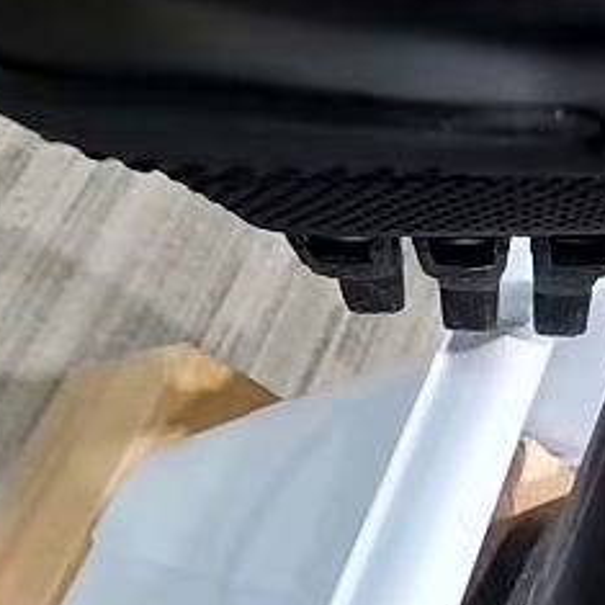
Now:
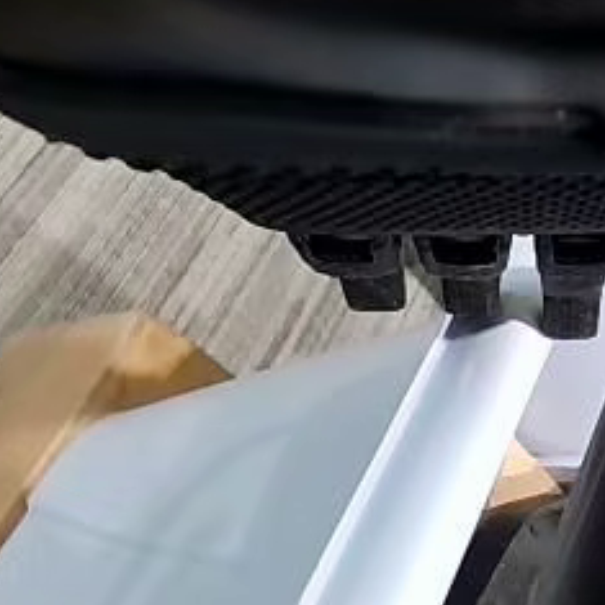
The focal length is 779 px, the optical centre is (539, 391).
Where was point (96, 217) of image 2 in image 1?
[138, 250]
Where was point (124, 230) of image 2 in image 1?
[166, 259]
